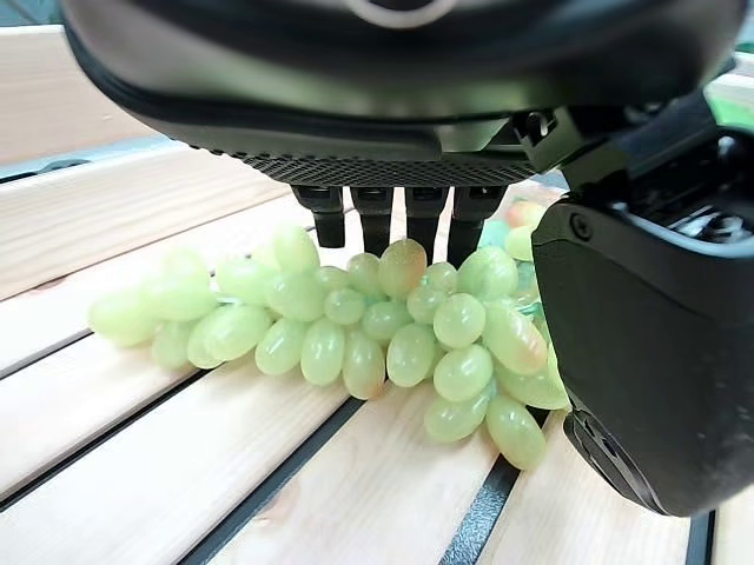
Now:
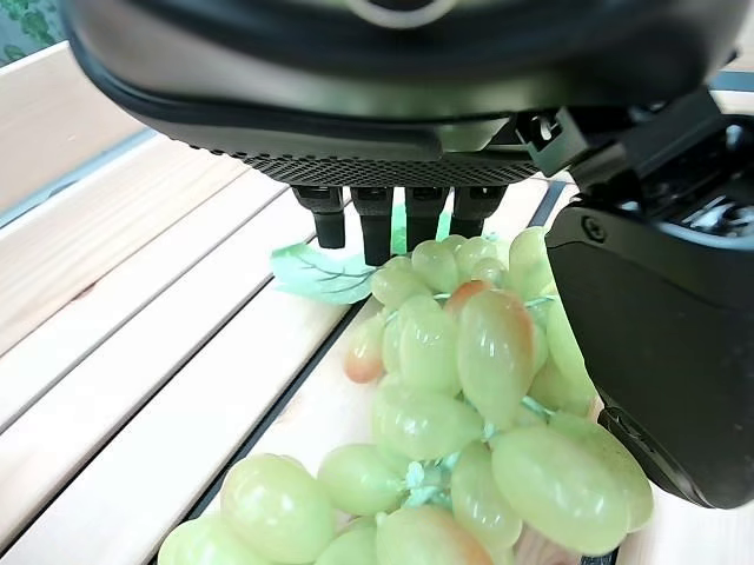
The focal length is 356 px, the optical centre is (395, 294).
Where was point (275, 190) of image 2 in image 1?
[302, 227]
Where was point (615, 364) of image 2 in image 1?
on the gripper
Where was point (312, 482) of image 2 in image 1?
out of view
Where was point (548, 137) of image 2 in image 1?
on the gripper
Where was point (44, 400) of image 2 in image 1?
out of view
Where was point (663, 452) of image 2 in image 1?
on the gripper
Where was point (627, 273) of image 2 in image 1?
on the gripper
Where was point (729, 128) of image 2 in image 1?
on the gripper
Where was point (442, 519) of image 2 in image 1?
out of view
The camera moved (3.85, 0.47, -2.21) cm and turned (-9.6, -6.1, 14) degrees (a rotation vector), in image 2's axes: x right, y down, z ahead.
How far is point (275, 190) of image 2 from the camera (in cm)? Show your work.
In image 1: (302, 227)
Lens distortion: small
Without the rotation = (302, 227) rotated by (9.6, 6.1, -14) degrees = (317, 187)
Disparity in x = 317 - 275 = 42 px
Pixels from centre = 317 - 395 = -78 px
Depth = (focal length * move right - pixels from centre * move ahead) / disparity = (356 * 3.85 - (-78) * (-2.21)) / 42 = (1370.6 - 172.38) / 42 = 1198.22 / 42 = 28.5 cm
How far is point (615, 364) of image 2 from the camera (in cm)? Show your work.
In image 1: it moves with the camera, so can't triangulate
Estimated depth ~ 7.4 cm
